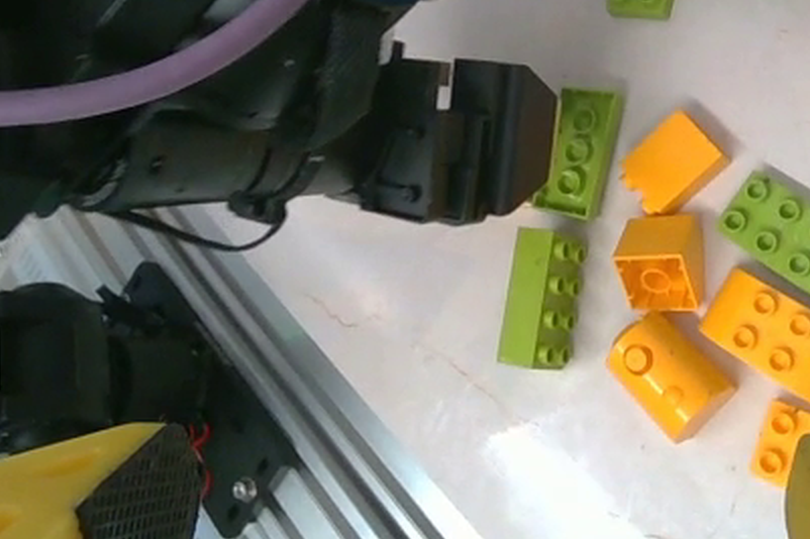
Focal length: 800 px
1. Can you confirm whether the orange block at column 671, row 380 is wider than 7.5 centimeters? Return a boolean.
False
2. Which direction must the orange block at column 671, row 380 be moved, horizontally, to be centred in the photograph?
Left
